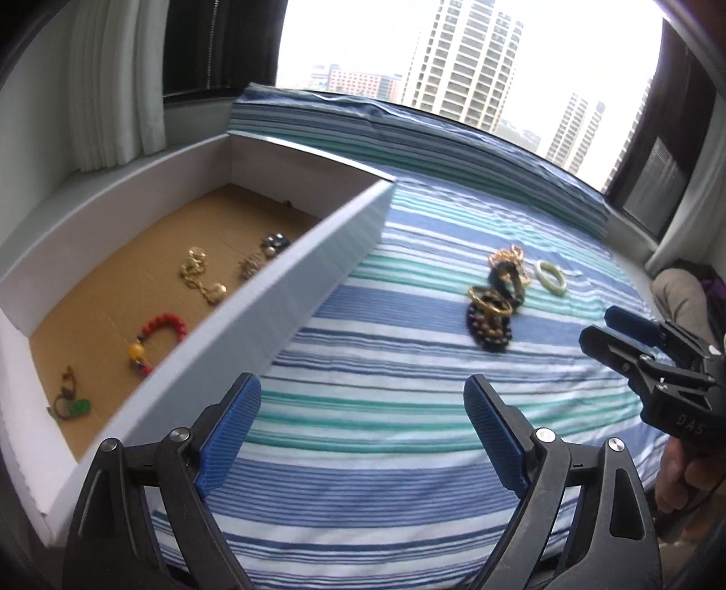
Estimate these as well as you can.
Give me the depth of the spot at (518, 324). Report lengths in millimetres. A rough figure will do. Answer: 345 mm
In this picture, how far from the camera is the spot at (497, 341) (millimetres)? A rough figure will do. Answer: 310 mm
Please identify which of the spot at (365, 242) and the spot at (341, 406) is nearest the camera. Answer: the spot at (341, 406)
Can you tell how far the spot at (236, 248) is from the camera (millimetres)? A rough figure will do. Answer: 335 mm
